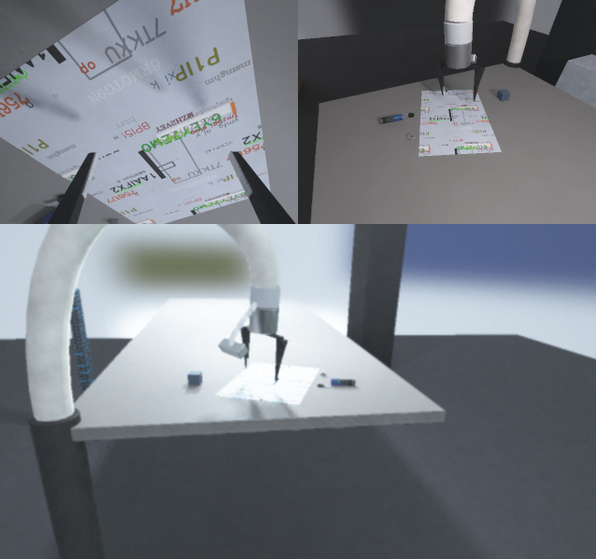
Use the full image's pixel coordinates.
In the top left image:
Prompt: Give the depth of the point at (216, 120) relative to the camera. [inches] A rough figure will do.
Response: about 6 in

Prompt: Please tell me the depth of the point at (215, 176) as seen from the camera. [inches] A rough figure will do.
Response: about 8 in

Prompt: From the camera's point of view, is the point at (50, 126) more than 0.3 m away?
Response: no

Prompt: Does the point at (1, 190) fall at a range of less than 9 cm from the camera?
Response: no

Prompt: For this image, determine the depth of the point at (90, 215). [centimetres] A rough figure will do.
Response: about 24 cm

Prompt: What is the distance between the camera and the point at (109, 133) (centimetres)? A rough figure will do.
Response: about 15 cm

